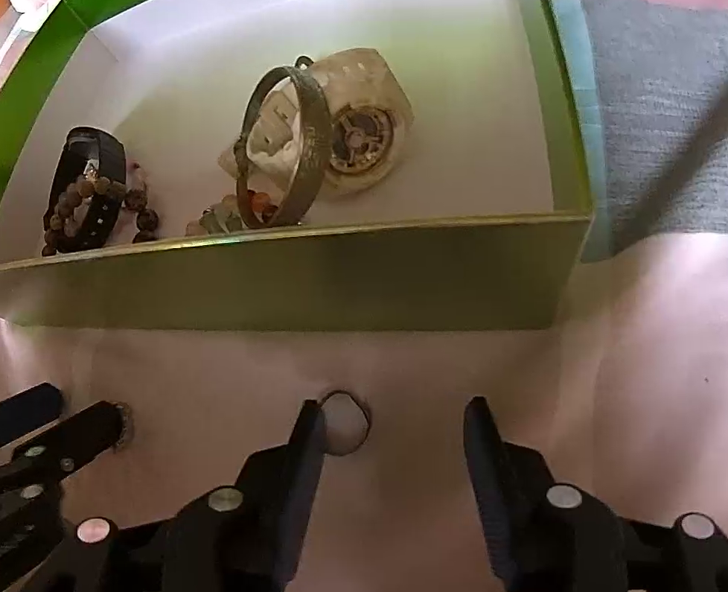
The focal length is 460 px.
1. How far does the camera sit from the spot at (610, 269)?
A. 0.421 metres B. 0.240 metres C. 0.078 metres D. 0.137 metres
D
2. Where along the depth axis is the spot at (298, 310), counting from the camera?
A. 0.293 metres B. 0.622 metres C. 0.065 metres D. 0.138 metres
D
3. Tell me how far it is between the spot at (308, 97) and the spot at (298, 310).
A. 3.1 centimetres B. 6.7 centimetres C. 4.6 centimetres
B
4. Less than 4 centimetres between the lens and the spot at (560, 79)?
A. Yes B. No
B
